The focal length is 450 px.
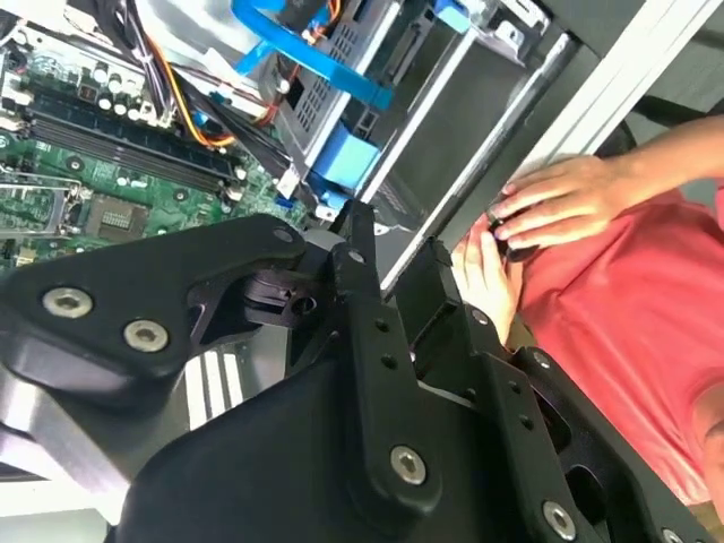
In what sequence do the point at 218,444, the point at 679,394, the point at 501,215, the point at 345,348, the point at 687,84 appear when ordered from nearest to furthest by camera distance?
the point at 218,444 < the point at 345,348 < the point at 501,215 < the point at 679,394 < the point at 687,84

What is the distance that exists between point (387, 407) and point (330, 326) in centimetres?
2.9

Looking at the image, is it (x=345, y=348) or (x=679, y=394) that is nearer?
(x=345, y=348)

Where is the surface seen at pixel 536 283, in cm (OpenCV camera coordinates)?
(32.1, 2.5, 81.3)

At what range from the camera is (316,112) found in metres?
0.247

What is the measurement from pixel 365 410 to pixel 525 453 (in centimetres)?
2.9

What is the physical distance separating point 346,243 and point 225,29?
269 millimetres

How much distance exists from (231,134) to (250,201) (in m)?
0.112

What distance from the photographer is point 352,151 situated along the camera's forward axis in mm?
232

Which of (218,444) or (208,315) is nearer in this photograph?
(218,444)

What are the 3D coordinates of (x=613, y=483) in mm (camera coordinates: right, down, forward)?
(51, 43, 88)

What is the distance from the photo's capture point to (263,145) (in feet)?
0.969

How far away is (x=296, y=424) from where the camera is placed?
0.069 meters

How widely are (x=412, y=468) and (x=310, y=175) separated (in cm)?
20.4

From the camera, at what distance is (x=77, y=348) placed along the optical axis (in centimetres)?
5.9

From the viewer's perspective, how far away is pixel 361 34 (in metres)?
0.223

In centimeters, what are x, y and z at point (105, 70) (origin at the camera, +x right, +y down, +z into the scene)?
(-16.6, -13.0, 29.0)

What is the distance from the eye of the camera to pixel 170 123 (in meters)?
0.316

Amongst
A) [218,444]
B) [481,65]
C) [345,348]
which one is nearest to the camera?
[218,444]

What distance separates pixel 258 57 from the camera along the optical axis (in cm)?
26.8

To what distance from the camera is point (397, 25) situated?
21.1 cm

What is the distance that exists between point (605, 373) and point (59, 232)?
0.760m

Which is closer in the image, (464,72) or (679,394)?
(464,72)
